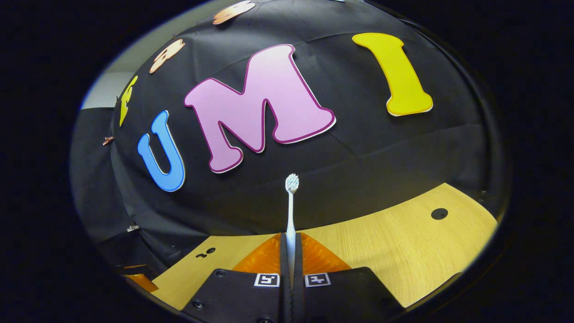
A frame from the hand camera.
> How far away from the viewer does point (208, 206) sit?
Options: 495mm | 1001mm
495mm
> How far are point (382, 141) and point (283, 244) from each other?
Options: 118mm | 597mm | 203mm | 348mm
348mm
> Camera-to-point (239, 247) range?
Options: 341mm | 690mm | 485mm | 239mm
485mm
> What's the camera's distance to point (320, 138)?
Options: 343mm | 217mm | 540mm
343mm
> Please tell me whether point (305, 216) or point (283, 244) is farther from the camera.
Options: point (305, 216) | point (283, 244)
point (305, 216)
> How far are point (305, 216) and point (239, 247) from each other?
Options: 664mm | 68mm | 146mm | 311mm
311mm
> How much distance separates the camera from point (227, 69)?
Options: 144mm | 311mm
311mm
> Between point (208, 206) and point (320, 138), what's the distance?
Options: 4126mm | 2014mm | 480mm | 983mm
480mm
